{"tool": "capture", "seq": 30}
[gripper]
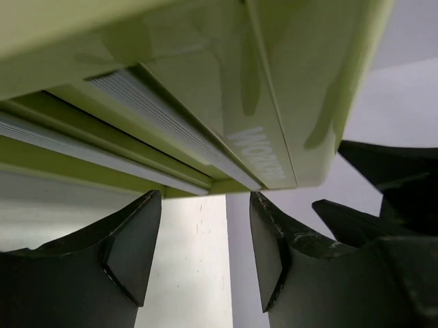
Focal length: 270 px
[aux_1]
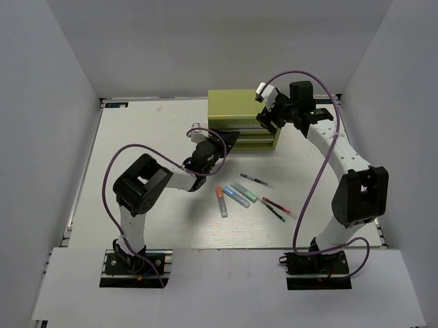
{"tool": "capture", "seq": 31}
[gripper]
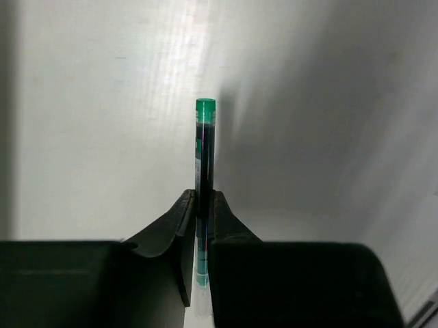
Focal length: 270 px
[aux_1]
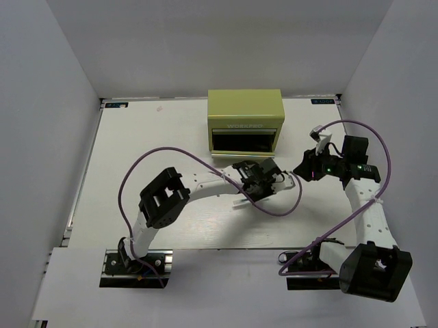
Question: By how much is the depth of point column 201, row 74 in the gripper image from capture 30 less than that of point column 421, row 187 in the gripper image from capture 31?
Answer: 8.2 centimetres.

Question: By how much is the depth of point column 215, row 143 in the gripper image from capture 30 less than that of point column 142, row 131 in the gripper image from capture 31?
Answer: 2.4 centimetres.

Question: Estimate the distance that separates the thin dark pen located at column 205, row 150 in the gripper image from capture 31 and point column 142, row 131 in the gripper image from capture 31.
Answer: Roughly 5.1 centimetres.

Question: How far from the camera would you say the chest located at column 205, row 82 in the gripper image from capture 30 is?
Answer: Roughly 8.0 centimetres.

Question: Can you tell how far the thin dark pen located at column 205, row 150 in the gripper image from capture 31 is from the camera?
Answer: Roughly 13.4 centimetres.

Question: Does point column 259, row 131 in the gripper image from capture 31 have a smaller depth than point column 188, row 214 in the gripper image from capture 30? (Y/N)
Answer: Y.

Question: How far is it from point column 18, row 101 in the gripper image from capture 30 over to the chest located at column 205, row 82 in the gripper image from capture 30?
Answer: Roughly 7.5 centimetres.

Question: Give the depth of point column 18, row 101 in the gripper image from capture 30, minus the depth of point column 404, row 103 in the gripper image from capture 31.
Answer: -3.9 centimetres.

